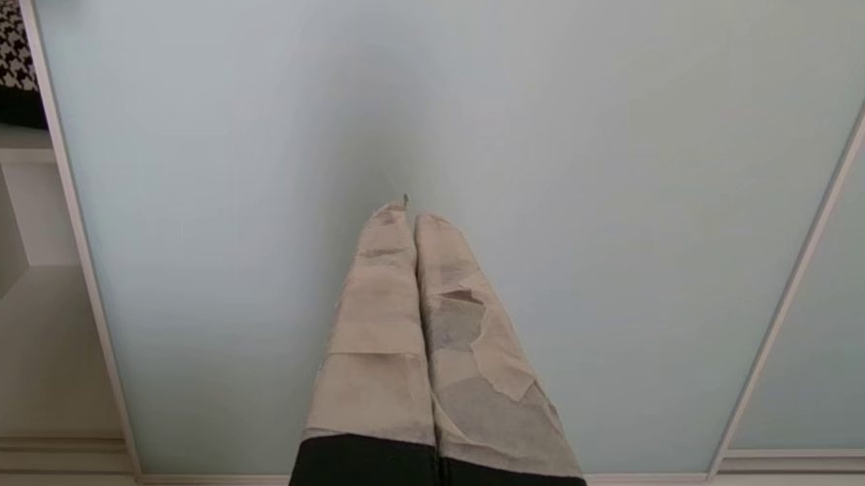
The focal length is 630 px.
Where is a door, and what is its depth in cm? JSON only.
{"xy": [407, 58], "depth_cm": 57.0}
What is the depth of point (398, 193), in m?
0.638
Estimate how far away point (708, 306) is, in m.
0.701
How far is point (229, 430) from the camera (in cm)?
81.0
